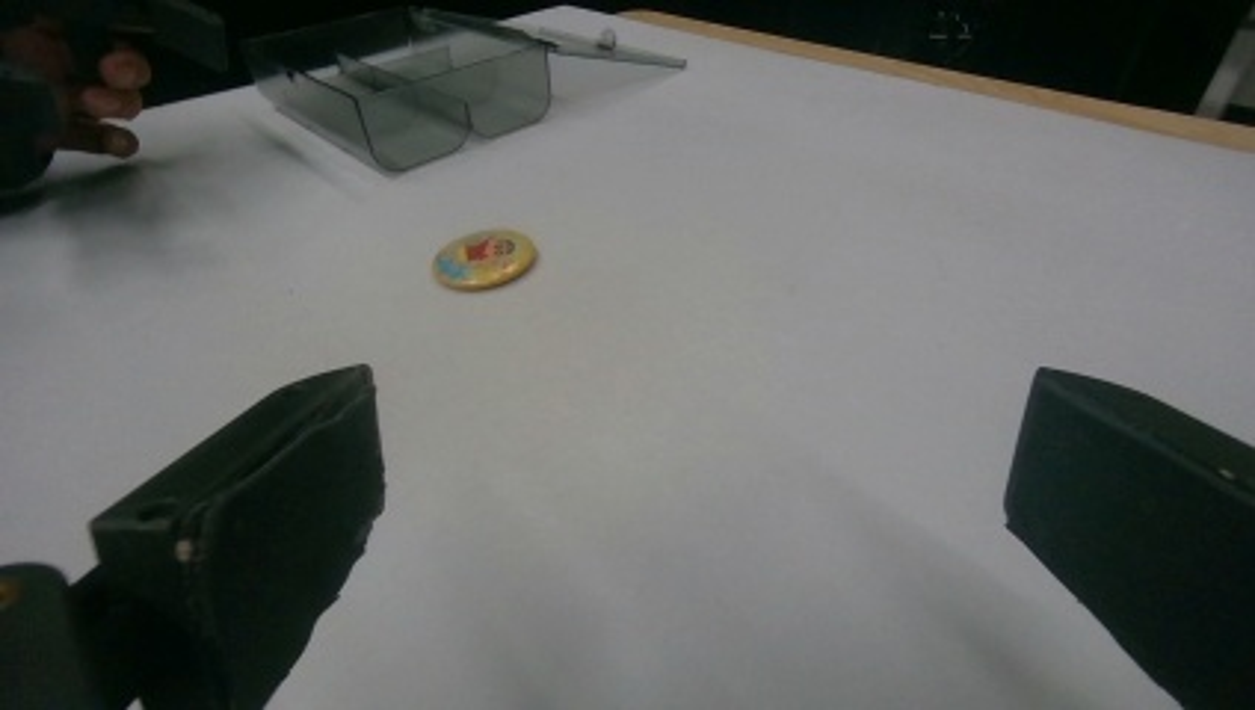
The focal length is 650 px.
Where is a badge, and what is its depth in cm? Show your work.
Position in the image: (486, 261)
Endpoints: (432, 269), (538, 251)
Apparent size = sqrt((538 - 432)^2 + (269 - 251)^2) = 108 px
True size ≈ 4.5 cm
Depth = focal length * true size / apparent size = 650 * 4.5 / 108 = 27.1 cm
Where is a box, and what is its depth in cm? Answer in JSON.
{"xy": [406, 90], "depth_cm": 33.9}
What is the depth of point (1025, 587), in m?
0.154
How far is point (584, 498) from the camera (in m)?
0.182
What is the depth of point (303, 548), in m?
0.068
